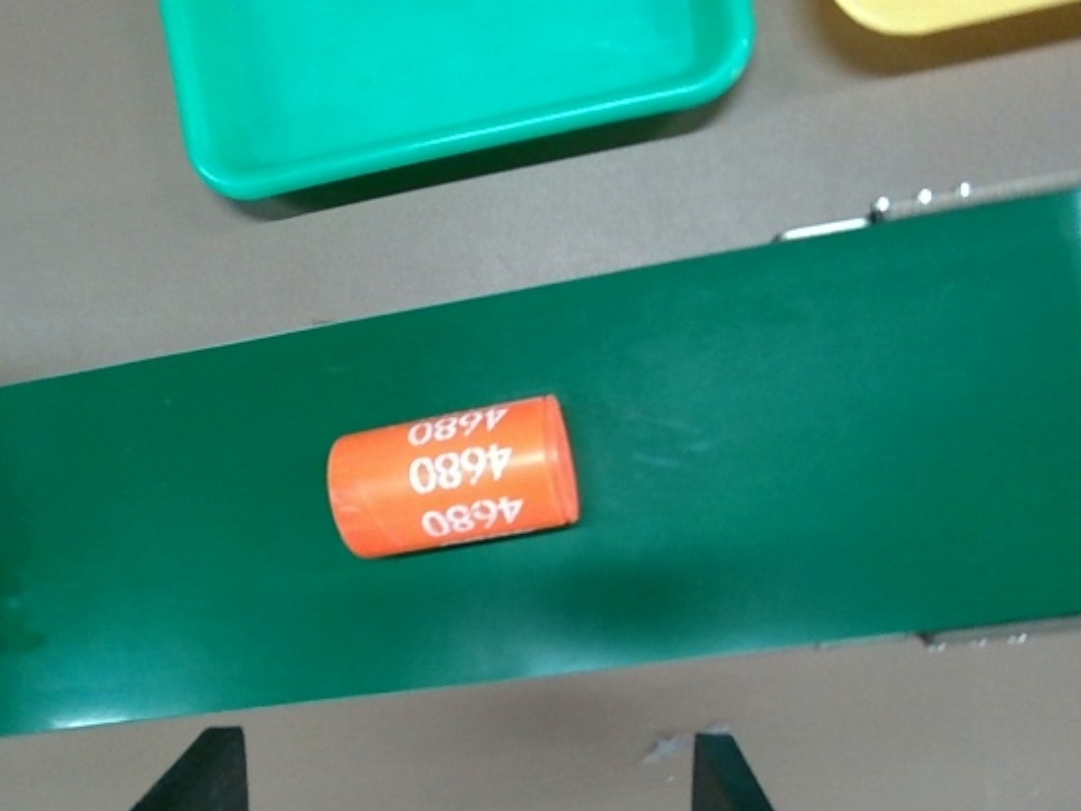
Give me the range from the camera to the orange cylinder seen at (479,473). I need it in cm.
about 26.1 centimeters
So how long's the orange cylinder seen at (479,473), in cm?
about 8.6 centimeters
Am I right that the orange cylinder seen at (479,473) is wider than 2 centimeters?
yes
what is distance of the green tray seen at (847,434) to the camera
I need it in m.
about 0.276 meters
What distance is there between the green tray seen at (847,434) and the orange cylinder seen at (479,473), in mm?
about 134 millimeters
